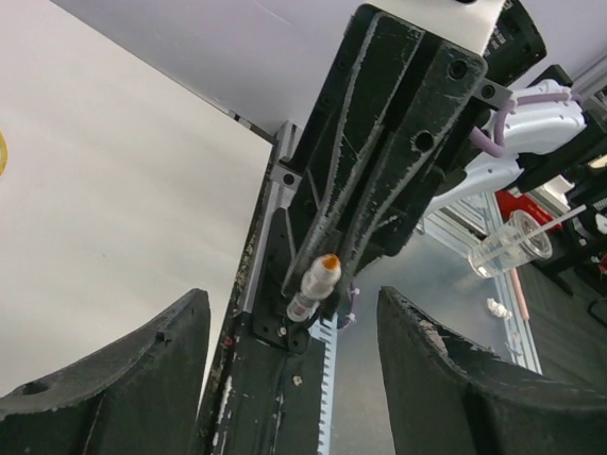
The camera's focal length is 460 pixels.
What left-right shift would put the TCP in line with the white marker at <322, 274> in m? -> Laterally, the white marker at <322, 274> lies away from the gripper tips by 0.010 m to the right.
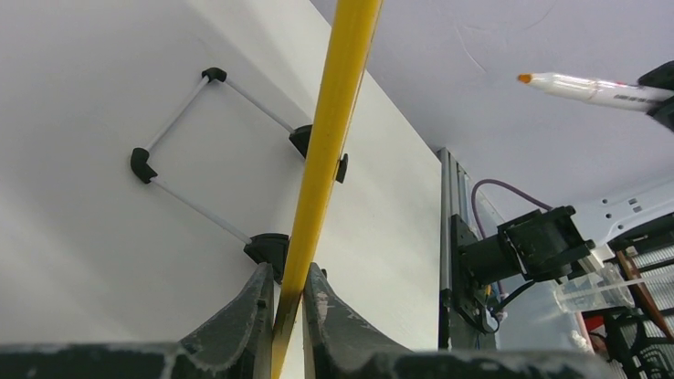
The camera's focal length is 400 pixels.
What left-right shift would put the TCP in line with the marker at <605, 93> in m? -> Laterally, the marker at <605, 93> lies away from the gripper tips by 0.130 m to the right.
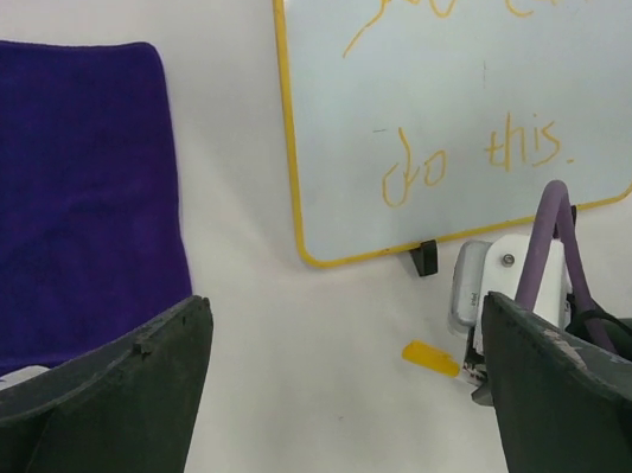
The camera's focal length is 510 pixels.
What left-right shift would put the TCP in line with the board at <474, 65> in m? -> Laterally, the board at <474, 65> lies away from the gripper tips by 0.095 m to the right.
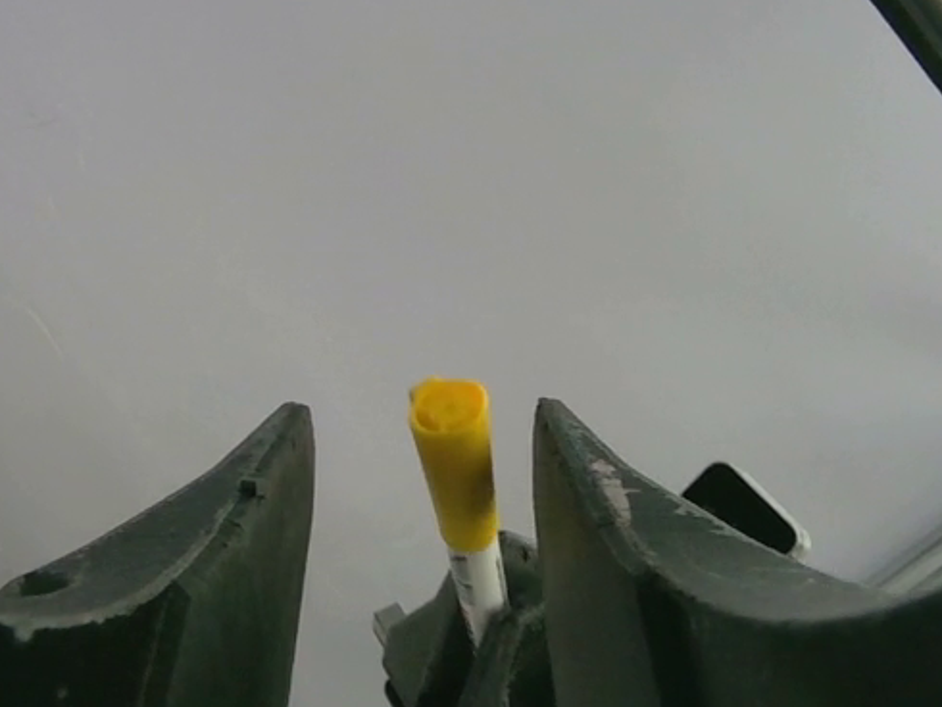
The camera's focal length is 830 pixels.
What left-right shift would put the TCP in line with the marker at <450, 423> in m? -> Laterally, the marker at <450, 423> lies away from the gripper tips by 0.005 m to the right.
